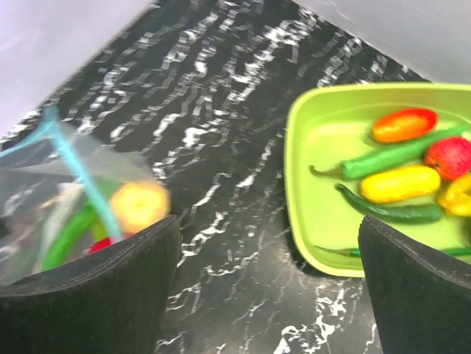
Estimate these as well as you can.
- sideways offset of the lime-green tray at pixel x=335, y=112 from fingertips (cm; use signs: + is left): -11.0
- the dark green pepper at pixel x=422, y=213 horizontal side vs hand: right
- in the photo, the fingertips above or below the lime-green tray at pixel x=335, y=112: below
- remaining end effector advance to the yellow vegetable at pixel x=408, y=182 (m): 0.220
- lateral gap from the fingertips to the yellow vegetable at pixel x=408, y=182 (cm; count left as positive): -20.7
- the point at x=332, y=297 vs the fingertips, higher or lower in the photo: lower
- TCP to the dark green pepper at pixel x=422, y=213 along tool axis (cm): 18.2
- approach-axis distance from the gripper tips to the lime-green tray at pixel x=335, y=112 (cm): 34.1
